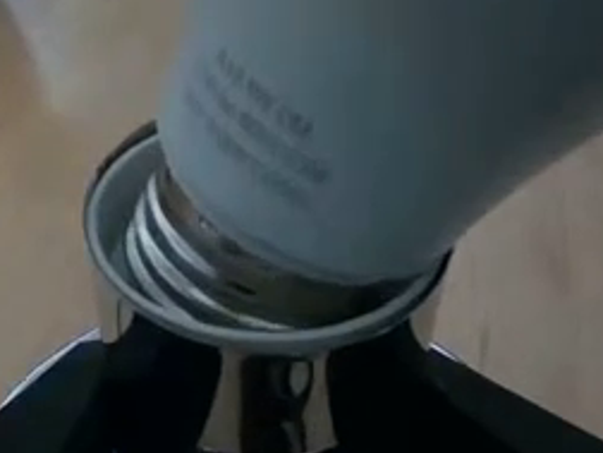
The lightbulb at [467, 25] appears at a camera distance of 0.05 meters.
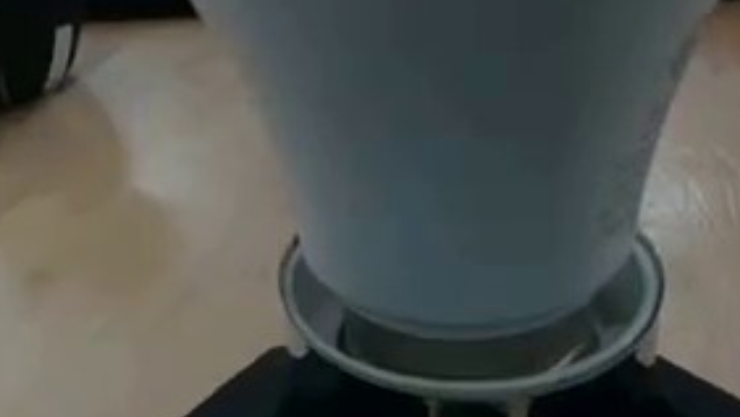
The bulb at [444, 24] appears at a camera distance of 0.06 meters.
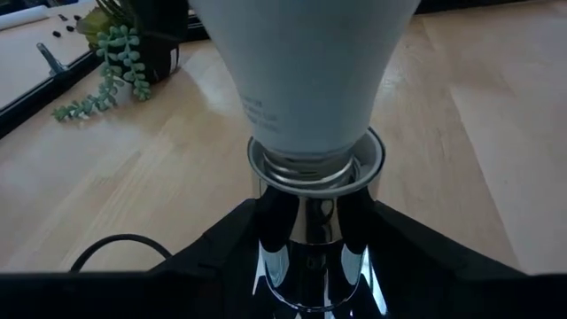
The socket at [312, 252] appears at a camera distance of 0.09 meters.
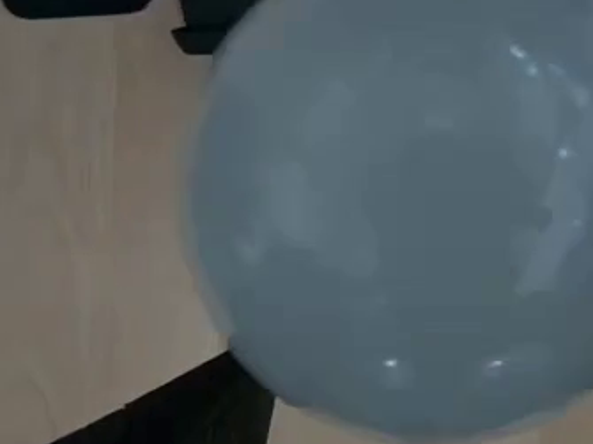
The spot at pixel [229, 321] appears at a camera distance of 0.09 meters.
